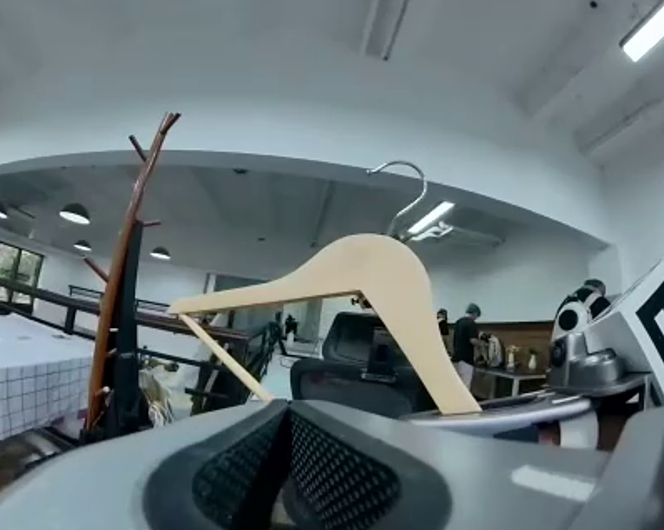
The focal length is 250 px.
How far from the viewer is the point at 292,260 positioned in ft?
19.281

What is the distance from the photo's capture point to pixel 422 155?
1.720m

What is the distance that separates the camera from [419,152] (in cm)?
172.2

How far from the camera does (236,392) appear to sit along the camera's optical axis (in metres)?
1.248

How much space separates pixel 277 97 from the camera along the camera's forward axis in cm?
165.1

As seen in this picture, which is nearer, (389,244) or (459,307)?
(389,244)

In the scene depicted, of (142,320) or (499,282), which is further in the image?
(499,282)

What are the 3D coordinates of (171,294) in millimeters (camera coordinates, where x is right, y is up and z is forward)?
(-4248, -753, 5767)

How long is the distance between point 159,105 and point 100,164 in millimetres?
715

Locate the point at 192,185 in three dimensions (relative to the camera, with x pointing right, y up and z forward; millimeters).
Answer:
(-2483, 1503, 4044)

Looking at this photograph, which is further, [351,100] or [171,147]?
[351,100]

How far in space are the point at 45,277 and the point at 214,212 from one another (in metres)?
5.028

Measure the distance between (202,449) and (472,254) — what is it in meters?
5.226

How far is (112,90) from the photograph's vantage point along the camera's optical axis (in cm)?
147.0

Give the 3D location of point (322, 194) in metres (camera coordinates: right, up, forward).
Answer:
(-0.128, 1.136, 3.989)

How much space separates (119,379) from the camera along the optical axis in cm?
44.9

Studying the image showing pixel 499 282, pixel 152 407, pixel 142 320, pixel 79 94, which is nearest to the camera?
pixel 152 407

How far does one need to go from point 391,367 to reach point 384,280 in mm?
549

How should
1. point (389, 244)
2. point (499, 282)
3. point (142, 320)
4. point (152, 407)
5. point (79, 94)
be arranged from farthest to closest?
1. point (499, 282)
2. point (79, 94)
3. point (142, 320)
4. point (152, 407)
5. point (389, 244)

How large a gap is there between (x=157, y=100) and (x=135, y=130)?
321mm

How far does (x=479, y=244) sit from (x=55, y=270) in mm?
9614

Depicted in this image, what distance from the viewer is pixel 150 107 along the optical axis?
1.495 metres

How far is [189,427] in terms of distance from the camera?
7.0cm
